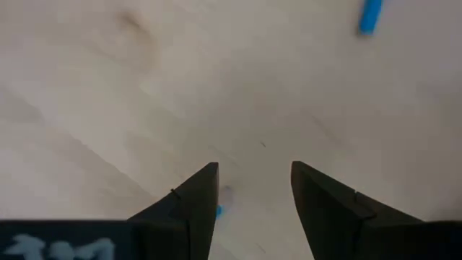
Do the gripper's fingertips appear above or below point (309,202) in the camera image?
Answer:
Above
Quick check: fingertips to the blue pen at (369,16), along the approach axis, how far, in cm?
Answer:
3.8 cm
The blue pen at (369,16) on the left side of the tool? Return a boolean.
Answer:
False
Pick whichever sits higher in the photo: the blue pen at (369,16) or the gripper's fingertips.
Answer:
The blue pen at (369,16)
